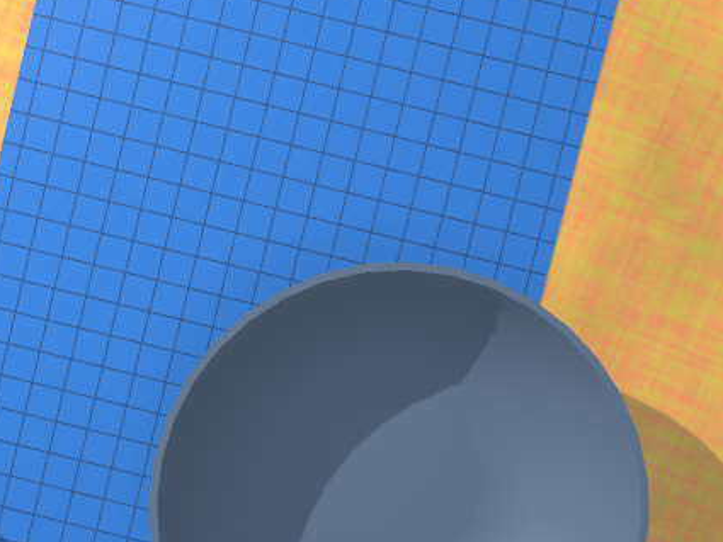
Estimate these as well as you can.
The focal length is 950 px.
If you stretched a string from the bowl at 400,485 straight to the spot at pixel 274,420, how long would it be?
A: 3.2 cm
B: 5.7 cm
B
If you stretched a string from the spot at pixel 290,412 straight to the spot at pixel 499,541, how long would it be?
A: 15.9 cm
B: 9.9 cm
B
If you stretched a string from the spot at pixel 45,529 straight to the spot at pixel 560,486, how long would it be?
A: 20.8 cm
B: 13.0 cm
A
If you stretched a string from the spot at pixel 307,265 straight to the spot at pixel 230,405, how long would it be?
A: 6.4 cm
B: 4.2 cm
A
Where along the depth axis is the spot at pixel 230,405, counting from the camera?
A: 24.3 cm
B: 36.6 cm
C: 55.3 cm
B
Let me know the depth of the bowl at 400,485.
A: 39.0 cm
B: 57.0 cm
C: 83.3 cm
A
